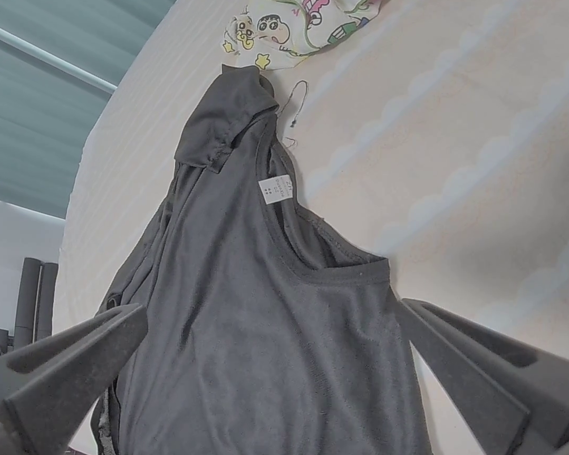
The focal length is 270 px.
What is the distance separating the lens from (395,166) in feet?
0.611

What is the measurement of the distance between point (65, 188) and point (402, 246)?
2.599 metres

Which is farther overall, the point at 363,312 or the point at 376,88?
the point at 376,88

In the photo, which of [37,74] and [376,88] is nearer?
[376,88]

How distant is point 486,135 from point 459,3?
126 mm

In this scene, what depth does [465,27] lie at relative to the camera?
0.509 feet

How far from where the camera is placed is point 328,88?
0.237 m

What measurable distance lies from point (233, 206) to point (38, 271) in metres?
2.573

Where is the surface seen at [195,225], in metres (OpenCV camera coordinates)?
(-0.103, -0.001, 0.310)

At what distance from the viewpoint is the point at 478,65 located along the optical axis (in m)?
0.150

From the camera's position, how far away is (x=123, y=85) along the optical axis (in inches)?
38.03

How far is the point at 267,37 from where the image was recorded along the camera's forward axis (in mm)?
259

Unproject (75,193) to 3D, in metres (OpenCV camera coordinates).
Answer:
(-0.974, -0.119, 1.060)

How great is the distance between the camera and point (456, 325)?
75 millimetres

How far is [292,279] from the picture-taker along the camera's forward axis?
0.209m

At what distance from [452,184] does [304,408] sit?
0.181m

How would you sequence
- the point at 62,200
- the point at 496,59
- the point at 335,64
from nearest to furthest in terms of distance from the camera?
1. the point at 496,59
2. the point at 335,64
3. the point at 62,200

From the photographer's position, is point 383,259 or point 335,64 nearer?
point 383,259

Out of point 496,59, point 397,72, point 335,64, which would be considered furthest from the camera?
point 335,64

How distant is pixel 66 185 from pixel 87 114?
80.6 centimetres

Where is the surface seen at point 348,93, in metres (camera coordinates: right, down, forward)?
(0.059, -0.117, 0.221)

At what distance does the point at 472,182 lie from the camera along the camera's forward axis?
5.95 inches

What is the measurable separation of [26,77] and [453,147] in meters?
2.044
